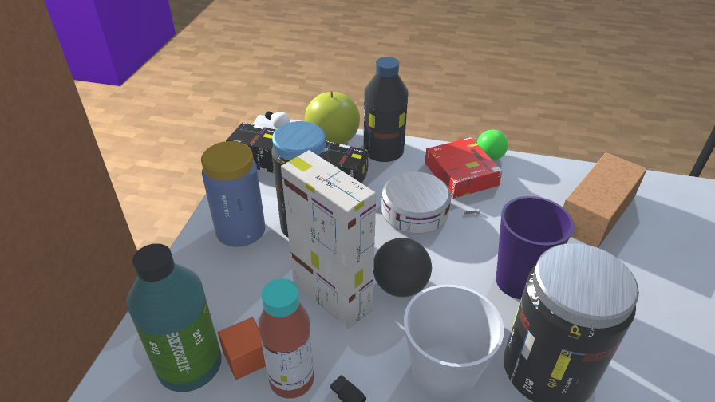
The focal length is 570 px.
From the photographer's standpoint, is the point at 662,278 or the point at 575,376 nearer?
the point at 575,376

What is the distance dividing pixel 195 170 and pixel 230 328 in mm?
1560

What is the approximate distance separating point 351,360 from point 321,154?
0.216m

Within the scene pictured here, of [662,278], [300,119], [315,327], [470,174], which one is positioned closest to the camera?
[315,327]

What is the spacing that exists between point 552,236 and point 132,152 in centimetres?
183.0

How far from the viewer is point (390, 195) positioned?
693 mm

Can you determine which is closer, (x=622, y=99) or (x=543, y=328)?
(x=543, y=328)

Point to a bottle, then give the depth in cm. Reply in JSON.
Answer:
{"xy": [385, 112], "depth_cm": 74.3}

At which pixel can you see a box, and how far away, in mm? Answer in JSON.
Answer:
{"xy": [602, 198], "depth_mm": 668}

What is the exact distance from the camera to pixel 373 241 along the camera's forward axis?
53.4cm

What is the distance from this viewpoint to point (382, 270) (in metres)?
0.588

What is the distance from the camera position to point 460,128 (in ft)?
7.294

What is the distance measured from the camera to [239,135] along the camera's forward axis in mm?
776

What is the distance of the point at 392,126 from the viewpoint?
2.491ft

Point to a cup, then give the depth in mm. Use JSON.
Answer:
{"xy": [451, 338], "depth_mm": 563}

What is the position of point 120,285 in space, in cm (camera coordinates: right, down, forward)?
(-49.5, 17.6, 118.1)

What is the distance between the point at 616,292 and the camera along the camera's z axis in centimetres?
45.0

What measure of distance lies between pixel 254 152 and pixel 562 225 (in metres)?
0.404

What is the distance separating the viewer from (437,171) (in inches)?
30.04

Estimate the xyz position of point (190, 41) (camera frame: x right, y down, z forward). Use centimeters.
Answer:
(-81.3, -77.5, 275.6)

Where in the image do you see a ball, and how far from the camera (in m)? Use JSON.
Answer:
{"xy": [493, 143], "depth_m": 0.772}
